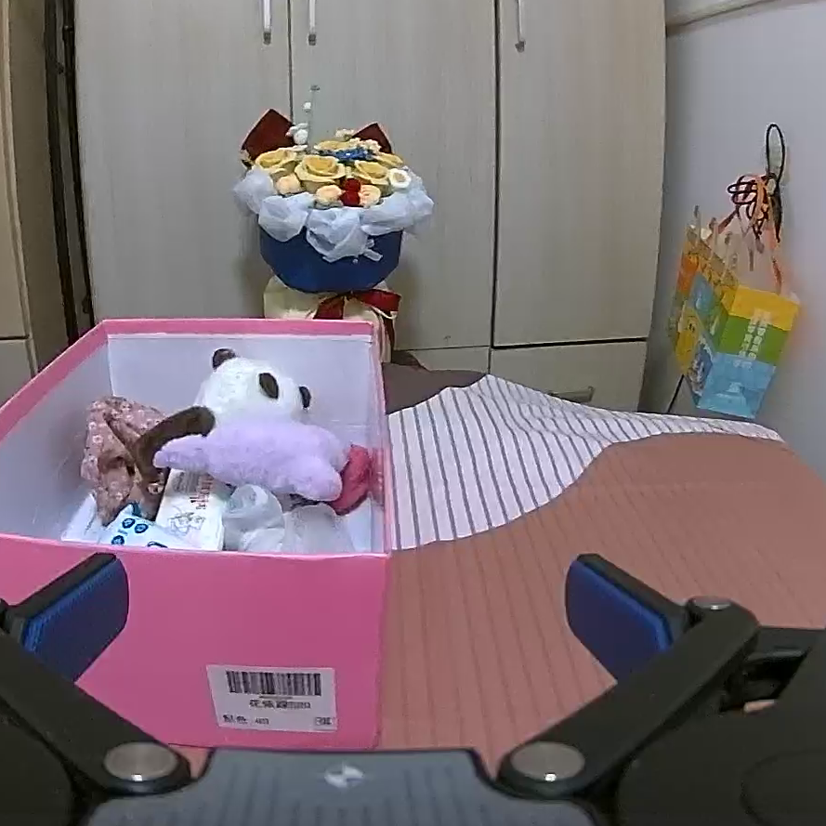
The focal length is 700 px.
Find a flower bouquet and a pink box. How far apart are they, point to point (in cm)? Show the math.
Flower bouquet: at (334, 204), depth ≈ 86.6 cm
Pink box: at (190, 603), depth ≈ 23.9 cm
Difference across the image ≈ 32.6 cm
Depth difference = 86.6 − 23.9 = 62.7 cm
Straight-line distance = √(difference across the image² + depth difference²) = √(32.6² + 62.7²) = 70.7 cm
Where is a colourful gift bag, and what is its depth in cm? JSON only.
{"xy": [737, 305], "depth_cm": 81.8}
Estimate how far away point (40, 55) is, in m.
1.172
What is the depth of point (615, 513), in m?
0.455
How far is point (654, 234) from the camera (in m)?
1.216
